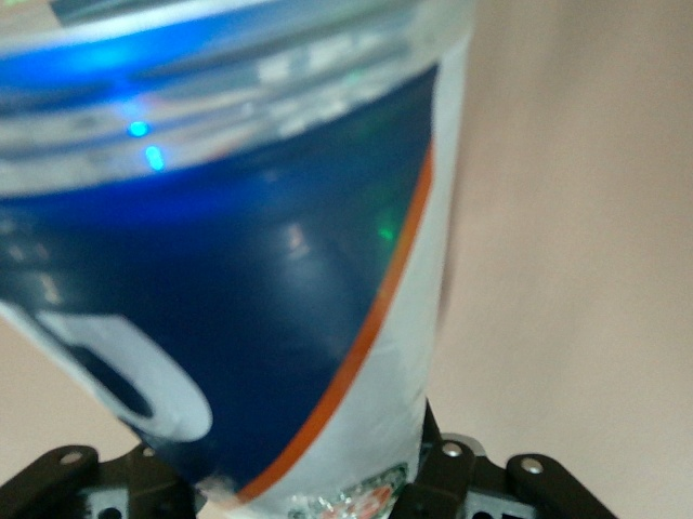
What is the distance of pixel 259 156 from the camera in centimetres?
13.0

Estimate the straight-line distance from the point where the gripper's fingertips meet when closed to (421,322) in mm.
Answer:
87

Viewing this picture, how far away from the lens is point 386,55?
0.144 metres

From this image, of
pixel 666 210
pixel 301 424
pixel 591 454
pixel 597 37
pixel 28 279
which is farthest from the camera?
pixel 591 454

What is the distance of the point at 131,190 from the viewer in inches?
4.82

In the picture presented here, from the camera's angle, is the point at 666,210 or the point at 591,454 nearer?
the point at 666,210

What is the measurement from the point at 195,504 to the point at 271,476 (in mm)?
16

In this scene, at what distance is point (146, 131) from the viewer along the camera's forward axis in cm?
13.3

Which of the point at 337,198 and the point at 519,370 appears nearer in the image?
the point at 337,198

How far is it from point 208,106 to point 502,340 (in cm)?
20.0

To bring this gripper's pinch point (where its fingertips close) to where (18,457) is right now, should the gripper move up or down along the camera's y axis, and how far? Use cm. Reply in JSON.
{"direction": "down", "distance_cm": 10.3}

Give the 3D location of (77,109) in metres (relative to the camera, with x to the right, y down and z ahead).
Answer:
(-0.093, -0.053, 0.141)

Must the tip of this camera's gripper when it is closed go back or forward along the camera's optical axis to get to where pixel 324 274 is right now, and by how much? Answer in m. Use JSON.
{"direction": "back", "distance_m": 0.035}

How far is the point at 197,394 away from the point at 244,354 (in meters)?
0.015

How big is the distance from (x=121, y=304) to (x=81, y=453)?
4.7 centimetres

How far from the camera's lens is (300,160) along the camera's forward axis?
134 mm

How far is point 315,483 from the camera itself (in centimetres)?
9.2

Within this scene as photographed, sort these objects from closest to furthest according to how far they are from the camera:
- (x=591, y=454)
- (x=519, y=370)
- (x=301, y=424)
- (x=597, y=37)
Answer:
(x=301, y=424) → (x=597, y=37) → (x=519, y=370) → (x=591, y=454)

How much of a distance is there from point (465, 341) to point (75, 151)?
212 mm

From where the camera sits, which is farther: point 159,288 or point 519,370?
point 519,370

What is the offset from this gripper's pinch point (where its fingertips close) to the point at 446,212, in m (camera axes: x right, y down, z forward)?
(0.058, -0.088, 0.042)

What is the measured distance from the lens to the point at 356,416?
9.0cm

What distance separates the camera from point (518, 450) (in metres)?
0.292

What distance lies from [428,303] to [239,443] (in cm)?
15.1

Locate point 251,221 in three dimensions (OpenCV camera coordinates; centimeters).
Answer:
(-2.8, -1.2, 11.9)

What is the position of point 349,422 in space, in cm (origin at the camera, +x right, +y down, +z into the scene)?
(0.0, 3.4, 8.9)

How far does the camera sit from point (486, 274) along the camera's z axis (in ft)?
0.740
